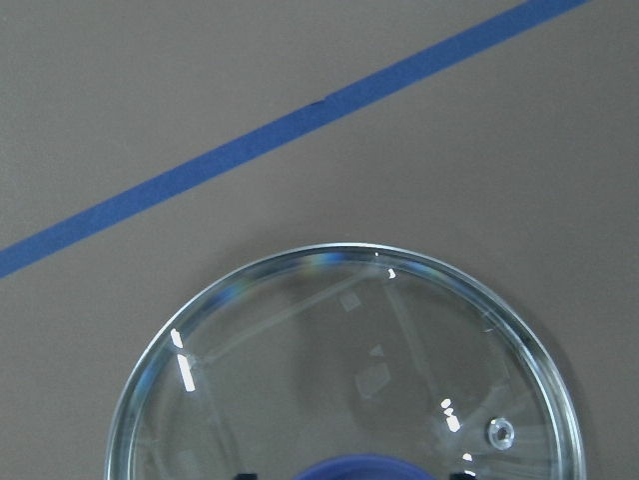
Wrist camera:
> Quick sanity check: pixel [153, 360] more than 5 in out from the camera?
yes
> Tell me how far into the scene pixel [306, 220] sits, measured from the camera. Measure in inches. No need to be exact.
I'd say 7 in.
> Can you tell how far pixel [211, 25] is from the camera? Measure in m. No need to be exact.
The camera is 0.18 m from pixel [211, 25].
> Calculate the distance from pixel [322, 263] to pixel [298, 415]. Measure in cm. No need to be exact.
The distance is about 6 cm.
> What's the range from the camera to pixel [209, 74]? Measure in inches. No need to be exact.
7 in, roughly.
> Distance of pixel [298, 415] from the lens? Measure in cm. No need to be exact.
18 cm or so.
